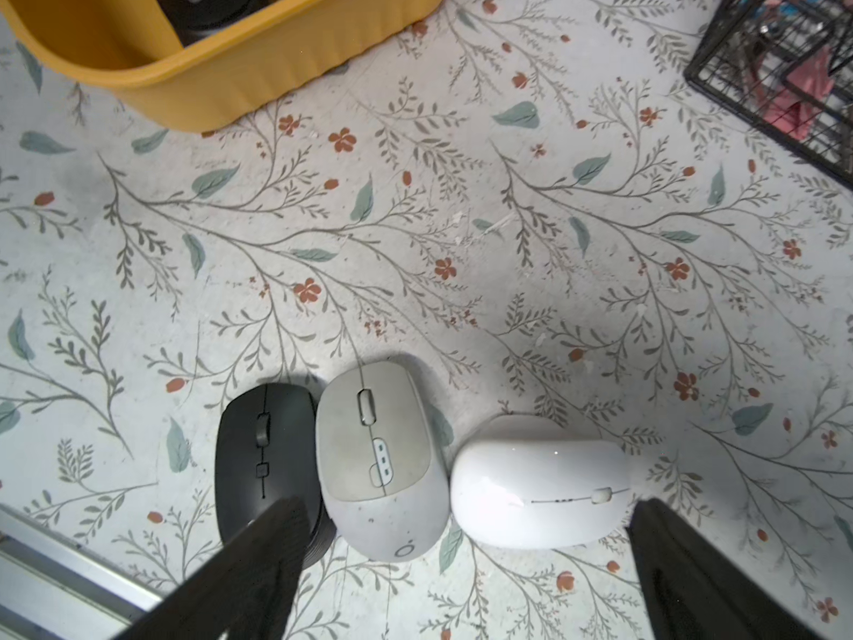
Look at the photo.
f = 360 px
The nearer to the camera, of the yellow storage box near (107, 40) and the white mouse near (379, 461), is the white mouse.
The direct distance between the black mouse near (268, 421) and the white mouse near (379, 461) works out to 0.069 m.
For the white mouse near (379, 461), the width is 0.062 m.
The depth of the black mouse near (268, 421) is 0.205 m.
